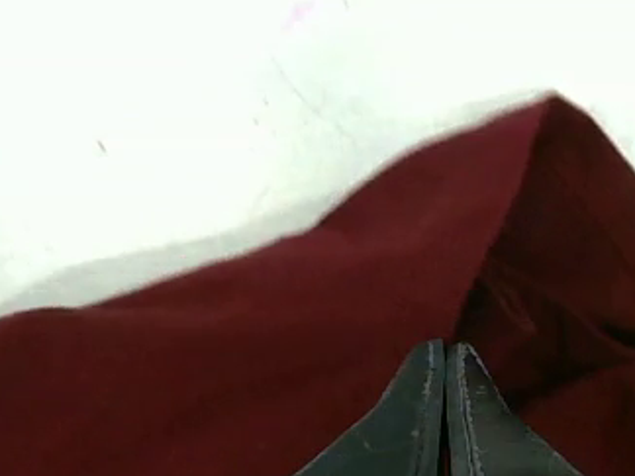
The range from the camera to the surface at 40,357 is 0.233 metres.
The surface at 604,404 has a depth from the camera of 0.193 metres.
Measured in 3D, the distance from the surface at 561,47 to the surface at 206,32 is 0.105 metres.
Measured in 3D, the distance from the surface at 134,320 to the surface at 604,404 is 0.132 metres.
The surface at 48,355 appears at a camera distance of 0.232 metres.
